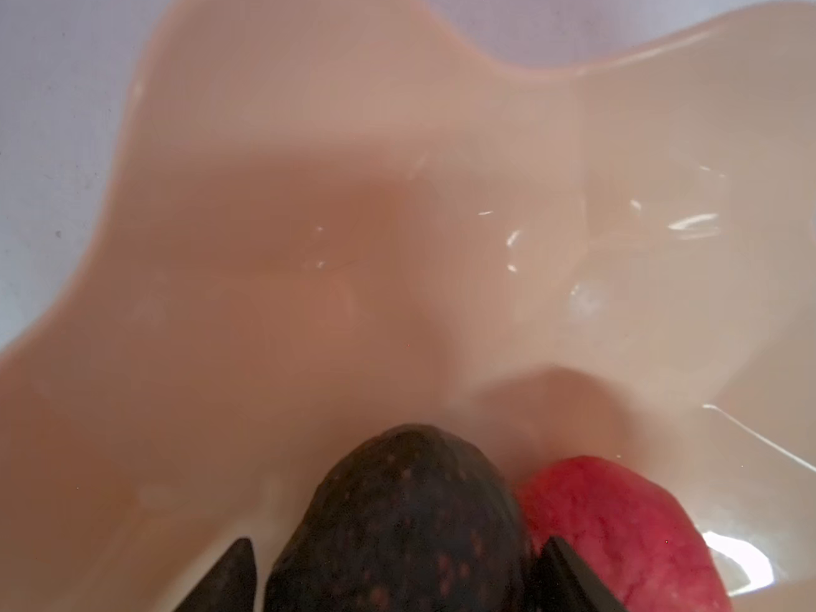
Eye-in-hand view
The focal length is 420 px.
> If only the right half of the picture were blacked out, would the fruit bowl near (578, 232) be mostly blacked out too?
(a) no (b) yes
b
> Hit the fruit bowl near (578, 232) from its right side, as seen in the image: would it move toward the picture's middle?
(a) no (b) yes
b
